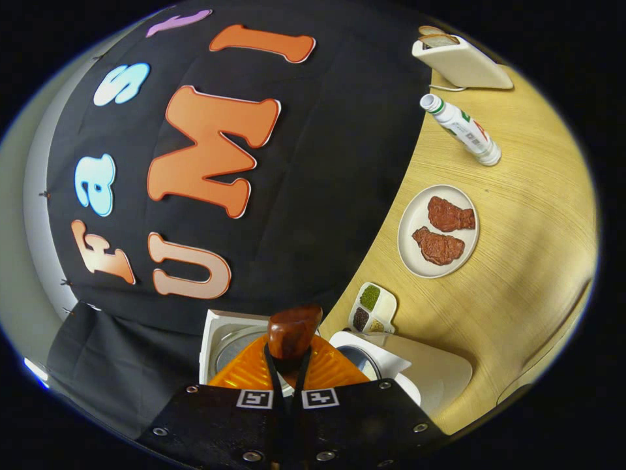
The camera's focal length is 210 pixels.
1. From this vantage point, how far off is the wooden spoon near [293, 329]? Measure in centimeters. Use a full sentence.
Looking through the camera, the wooden spoon near [293, 329] is about 9.4 centimeters away.
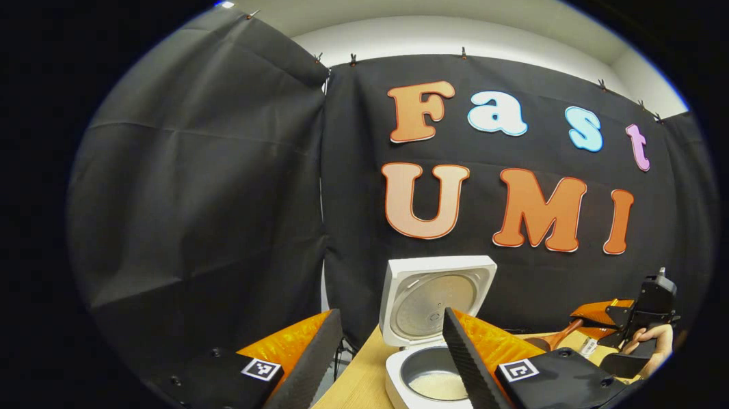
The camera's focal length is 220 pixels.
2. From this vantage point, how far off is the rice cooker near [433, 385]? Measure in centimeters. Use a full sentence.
Looking through the camera, the rice cooker near [433, 385] is about 33.7 centimeters away.
